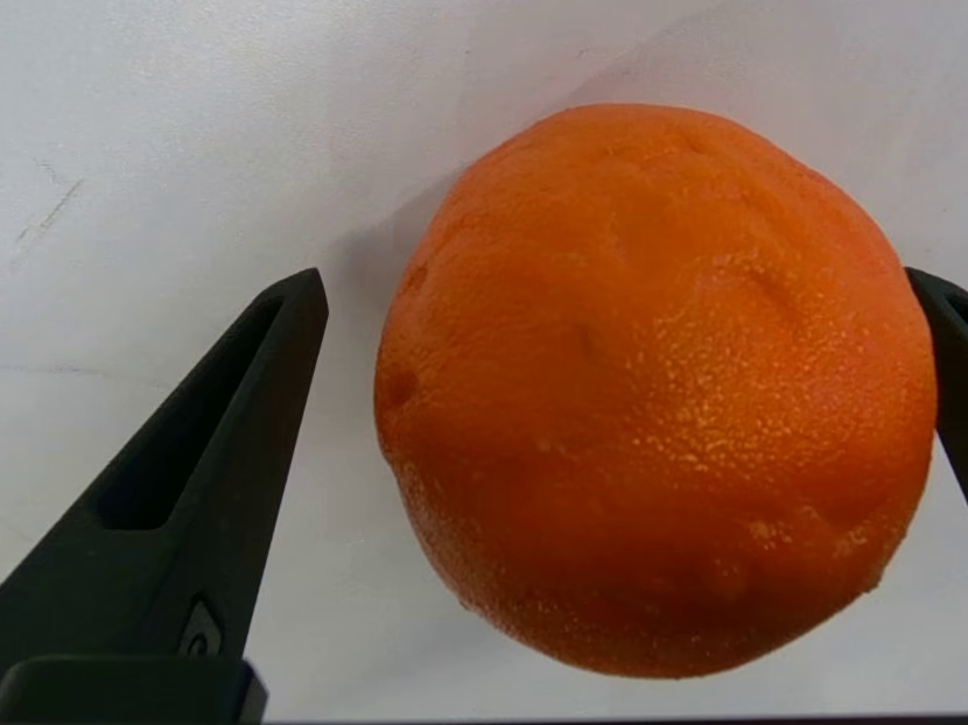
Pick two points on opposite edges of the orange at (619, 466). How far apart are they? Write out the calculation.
Real span: about 6.1 cm
Edges: (525, 642), (787, 155)
Span in pixels = sqrt((787 - 525)^2 + (642 - 155)^2) = 553 px
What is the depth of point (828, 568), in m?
0.079
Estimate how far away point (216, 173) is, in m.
0.129
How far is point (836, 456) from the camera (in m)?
0.077
